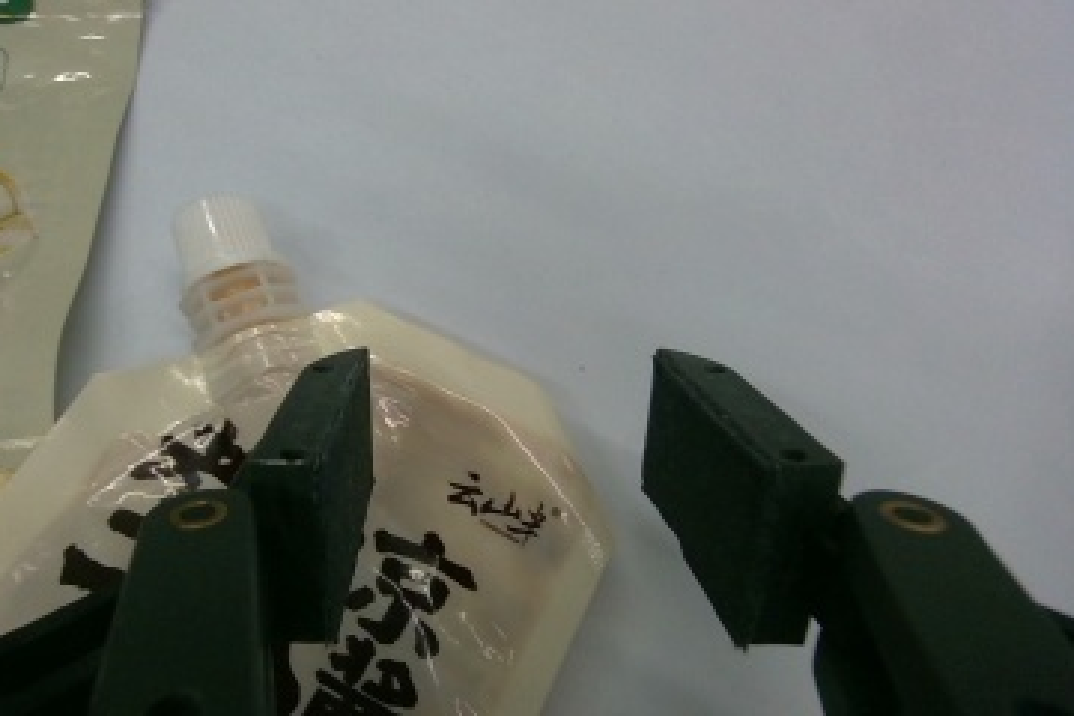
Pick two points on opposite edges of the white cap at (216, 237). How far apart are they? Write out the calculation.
True size ≈ 1.8 cm
Edges: (179, 246), (260, 227)
Apparent size = √((260 - 179)² + (246 - 227)²) = 83 px
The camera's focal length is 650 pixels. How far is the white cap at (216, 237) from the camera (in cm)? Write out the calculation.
Depth = focal length · true size / apparent size = 650 · 1.8 / 83 = 14.1 cm
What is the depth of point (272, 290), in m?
0.135
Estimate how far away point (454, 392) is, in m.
0.125
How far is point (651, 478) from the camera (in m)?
0.115
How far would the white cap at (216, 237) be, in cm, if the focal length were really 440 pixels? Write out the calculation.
Depth = focal length · true size / apparent size = 440 · 1.8 / 83 = 9.5 cm
